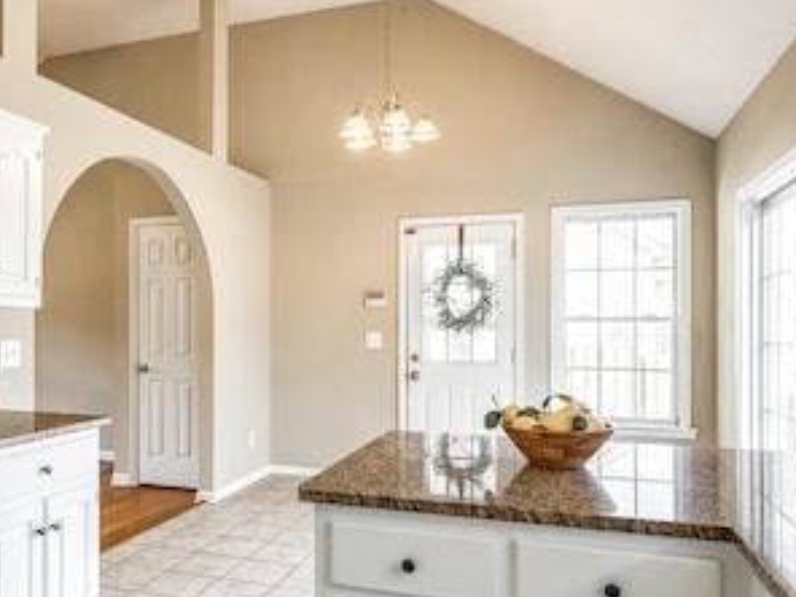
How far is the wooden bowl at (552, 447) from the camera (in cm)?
186.2
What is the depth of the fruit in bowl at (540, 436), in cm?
185.9
